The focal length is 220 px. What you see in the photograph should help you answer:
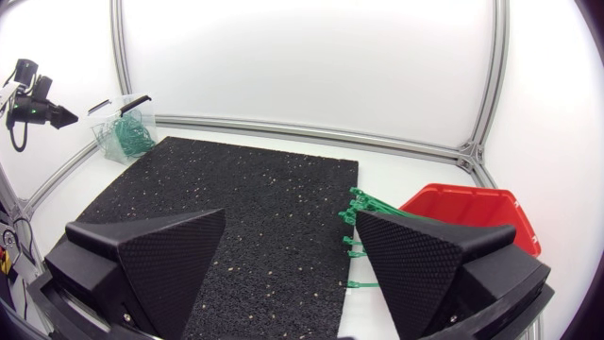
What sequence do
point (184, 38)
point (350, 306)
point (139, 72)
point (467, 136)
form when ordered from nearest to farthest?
point (350, 306)
point (467, 136)
point (184, 38)
point (139, 72)

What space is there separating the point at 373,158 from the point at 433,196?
0.283 m

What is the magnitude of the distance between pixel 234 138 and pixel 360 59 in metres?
0.423

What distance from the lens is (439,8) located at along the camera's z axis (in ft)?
1.116

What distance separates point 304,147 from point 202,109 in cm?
40.1

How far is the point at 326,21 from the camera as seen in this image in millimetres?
455

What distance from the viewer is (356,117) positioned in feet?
1.893

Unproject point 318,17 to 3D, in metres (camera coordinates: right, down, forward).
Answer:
(0.064, -0.358, 0.454)

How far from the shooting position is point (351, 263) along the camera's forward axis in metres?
0.292

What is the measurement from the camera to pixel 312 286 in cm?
25.5

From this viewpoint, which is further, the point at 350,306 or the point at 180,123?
the point at 180,123

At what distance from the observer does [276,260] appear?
0.293 metres

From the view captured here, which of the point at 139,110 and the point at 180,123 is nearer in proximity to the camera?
the point at 139,110

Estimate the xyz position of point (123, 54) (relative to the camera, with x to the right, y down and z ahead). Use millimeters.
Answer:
(-743, -459, 631)

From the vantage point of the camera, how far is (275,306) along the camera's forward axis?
23.0 centimetres

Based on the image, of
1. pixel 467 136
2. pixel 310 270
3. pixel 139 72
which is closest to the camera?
pixel 310 270

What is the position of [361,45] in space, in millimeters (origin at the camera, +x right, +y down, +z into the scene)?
(173, -286, 467)

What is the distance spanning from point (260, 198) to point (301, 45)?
0.397 meters

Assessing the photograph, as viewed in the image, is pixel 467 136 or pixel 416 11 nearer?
pixel 416 11

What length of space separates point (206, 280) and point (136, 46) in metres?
0.906

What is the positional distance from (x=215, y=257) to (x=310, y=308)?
0.524 feet

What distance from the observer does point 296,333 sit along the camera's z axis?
0.198 meters

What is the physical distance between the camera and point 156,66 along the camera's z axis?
0.652 meters
